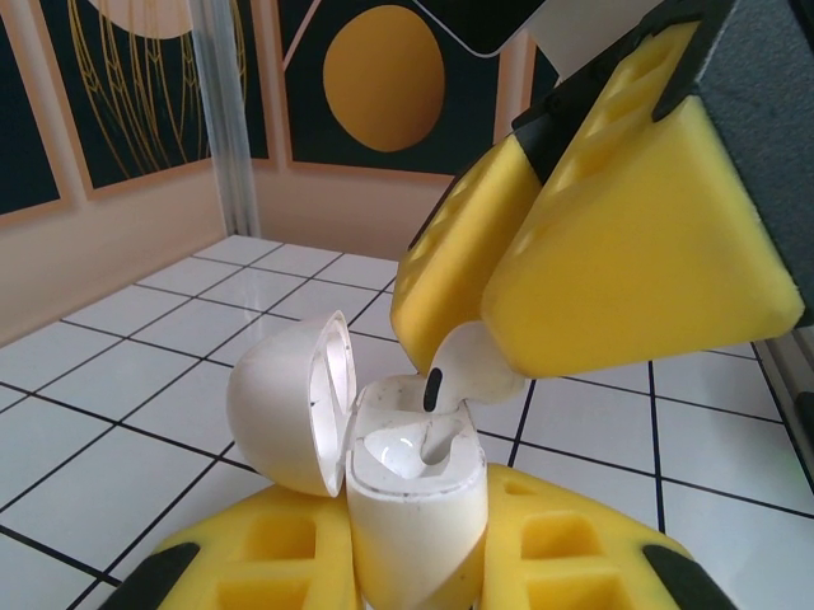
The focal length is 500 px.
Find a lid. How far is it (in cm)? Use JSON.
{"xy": [293, 386], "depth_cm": 6.5}
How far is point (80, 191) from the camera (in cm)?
58.8
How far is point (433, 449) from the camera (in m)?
0.078
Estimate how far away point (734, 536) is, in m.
0.310
